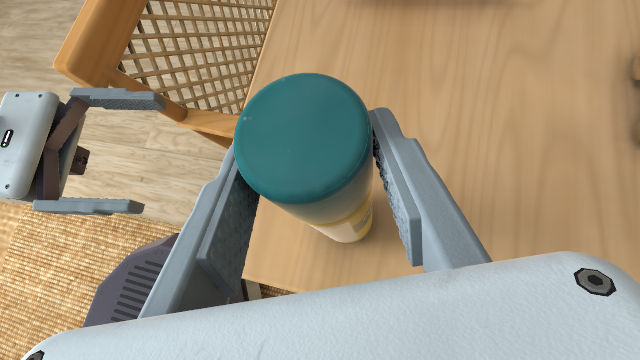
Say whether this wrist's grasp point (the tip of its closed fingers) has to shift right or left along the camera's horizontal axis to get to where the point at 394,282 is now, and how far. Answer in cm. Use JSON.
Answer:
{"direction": "right", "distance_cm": 1.7}

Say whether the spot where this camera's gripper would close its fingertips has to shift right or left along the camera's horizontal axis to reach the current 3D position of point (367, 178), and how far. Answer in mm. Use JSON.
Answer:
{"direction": "right", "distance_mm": 25}

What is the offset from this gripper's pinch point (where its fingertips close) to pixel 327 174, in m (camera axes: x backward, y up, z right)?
(0.048, -0.021, 0.007)

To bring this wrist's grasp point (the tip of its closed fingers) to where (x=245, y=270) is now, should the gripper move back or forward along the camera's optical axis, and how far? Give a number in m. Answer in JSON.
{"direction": "forward", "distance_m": 0.166}

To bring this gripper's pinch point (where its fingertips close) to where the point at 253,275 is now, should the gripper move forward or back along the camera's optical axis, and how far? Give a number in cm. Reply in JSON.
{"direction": "forward", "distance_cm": 16.3}

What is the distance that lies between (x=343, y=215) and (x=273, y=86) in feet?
0.223

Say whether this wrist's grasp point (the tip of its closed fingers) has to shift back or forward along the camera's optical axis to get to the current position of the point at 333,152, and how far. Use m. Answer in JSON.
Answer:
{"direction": "back", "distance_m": 0.046}

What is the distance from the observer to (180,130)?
4.278 feet

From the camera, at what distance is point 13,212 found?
1.337 m

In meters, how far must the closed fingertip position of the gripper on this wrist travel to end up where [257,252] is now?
0.210

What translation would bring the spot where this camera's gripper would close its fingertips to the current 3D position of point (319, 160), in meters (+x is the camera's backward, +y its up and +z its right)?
(0.046, -0.016, 0.004)

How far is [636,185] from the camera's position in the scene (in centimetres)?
26.6

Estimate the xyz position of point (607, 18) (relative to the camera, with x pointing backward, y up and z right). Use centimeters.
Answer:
(-31.8, 18.6, 33.0)

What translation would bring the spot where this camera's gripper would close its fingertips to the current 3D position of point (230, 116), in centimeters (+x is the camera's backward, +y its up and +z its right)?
(-34.1, 8.9, -15.3)

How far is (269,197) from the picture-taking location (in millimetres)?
101

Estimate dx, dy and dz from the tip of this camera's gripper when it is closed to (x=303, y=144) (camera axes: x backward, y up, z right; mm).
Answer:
(43, -10, -2)

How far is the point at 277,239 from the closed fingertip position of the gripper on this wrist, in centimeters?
19.7

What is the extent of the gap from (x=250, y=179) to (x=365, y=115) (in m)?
0.048

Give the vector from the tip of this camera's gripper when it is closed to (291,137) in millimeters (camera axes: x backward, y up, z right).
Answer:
(41, -7, -6)

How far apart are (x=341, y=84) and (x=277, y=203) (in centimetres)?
5.2
